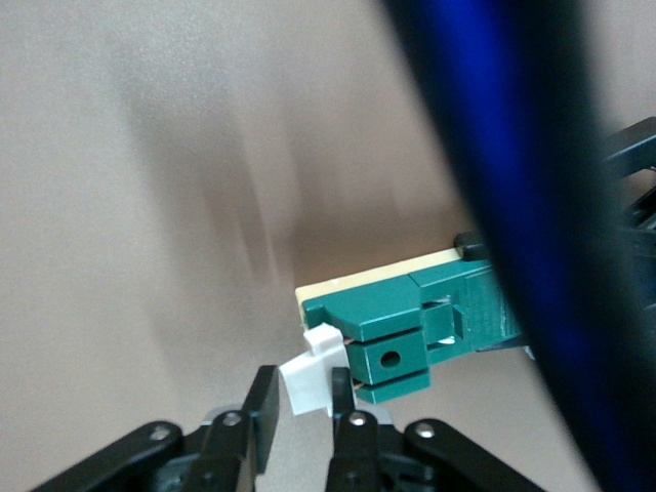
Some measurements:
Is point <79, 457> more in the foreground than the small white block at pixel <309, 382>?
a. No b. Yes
a
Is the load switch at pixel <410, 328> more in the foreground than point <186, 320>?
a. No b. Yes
b
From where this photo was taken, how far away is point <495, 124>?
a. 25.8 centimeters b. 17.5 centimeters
b
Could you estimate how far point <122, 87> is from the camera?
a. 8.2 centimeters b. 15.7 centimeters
b
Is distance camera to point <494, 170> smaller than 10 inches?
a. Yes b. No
a
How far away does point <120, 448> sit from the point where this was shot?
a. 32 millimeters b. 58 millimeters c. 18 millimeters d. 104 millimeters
d
